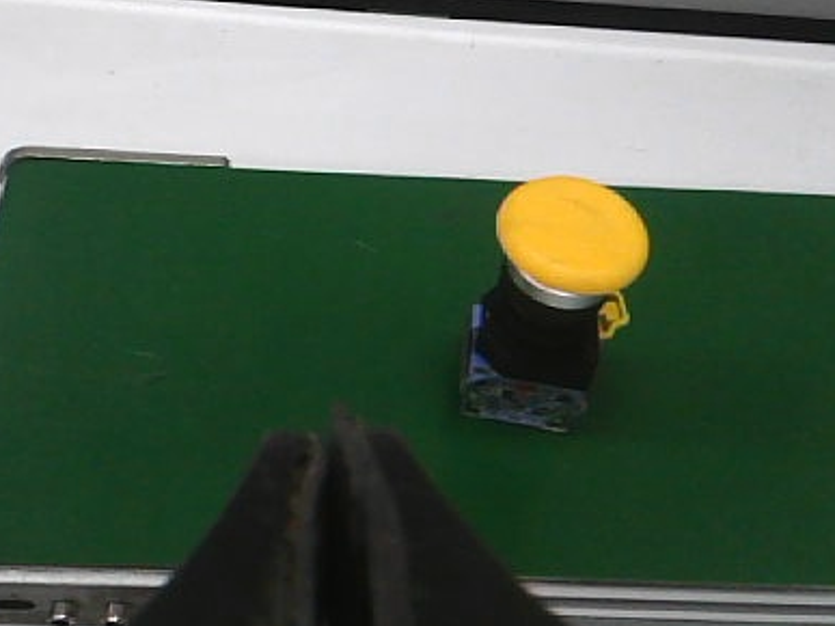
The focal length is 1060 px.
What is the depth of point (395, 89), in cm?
51.4
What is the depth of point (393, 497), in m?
0.096
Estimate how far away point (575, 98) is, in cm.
51.9
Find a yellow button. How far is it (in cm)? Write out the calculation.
Position in the image: (572, 234)
Edges: (497, 234), (646, 234)
Apparent size = 646 − 497 = 149 px
Actual size ≈ 3.8 cm
Depth = focal length × actual size ÷ apparent size = 1060 × 3.8 ÷ 149 = 27.0 cm
